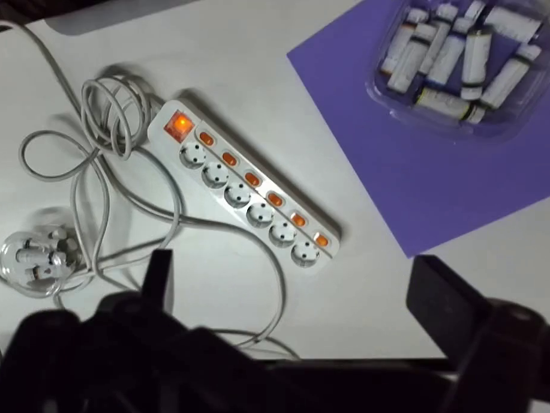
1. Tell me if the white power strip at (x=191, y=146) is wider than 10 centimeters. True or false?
false
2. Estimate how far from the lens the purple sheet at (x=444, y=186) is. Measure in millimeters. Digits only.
577
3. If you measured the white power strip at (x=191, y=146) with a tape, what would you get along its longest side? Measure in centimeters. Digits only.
31.5
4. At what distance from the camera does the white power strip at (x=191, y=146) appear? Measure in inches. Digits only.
24.1
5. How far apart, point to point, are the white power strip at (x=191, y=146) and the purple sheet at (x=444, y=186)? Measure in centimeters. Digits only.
34.0
